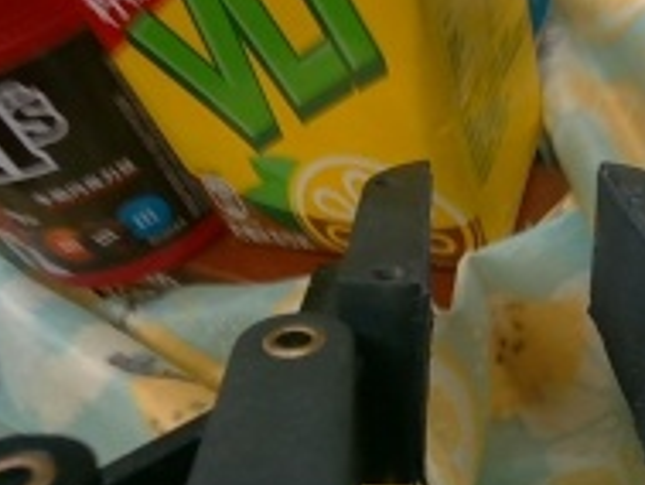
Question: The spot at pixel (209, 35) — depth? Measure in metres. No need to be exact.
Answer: About 0.12 metres from the camera.

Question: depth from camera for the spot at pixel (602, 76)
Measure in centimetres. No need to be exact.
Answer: It's about 15 centimetres away.

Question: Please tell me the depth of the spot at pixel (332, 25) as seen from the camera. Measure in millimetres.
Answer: Its depth is about 108 millimetres.

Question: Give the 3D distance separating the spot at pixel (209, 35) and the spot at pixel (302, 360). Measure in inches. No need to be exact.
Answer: Looks like 3 inches.

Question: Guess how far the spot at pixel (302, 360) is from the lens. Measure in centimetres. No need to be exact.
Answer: Roughly 7 centimetres from the viewpoint.

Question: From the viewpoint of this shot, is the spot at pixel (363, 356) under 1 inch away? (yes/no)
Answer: no

